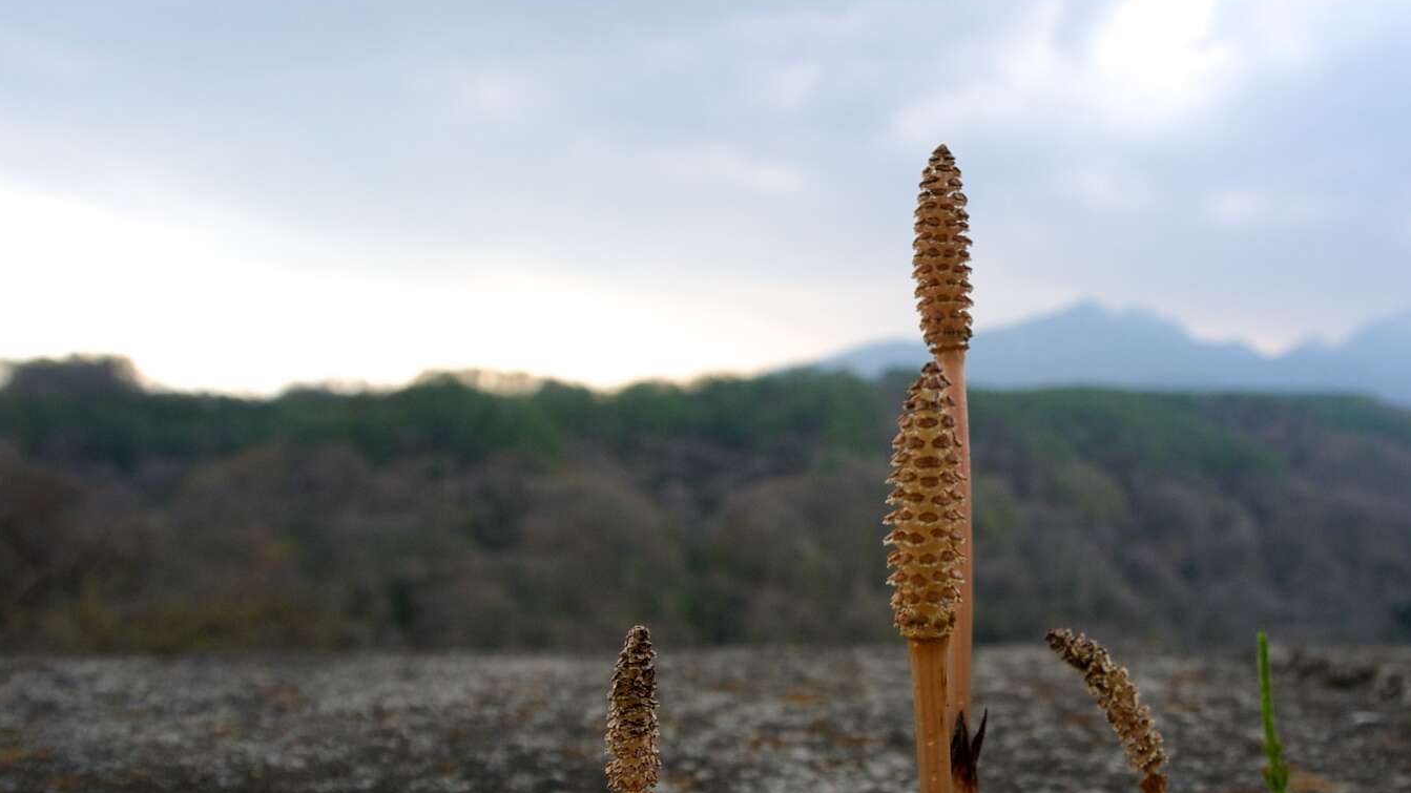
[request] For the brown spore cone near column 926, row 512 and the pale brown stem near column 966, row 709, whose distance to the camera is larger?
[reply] the pale brown stem
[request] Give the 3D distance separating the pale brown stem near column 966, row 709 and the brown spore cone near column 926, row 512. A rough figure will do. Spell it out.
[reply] two inches
